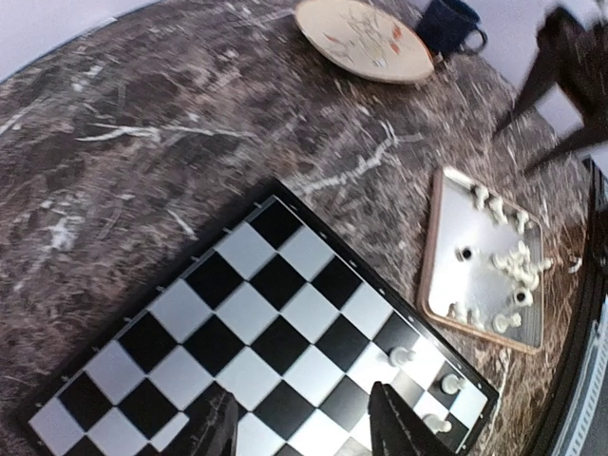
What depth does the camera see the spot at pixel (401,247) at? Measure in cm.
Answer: 28.3 centimetres
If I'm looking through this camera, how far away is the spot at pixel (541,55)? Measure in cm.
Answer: 14.7 centimetres
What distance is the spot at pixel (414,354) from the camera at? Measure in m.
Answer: 0.225 metres
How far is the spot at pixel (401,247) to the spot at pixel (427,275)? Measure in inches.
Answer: 1.4 inches
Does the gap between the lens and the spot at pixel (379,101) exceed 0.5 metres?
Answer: no
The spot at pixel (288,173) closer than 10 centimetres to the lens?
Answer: no
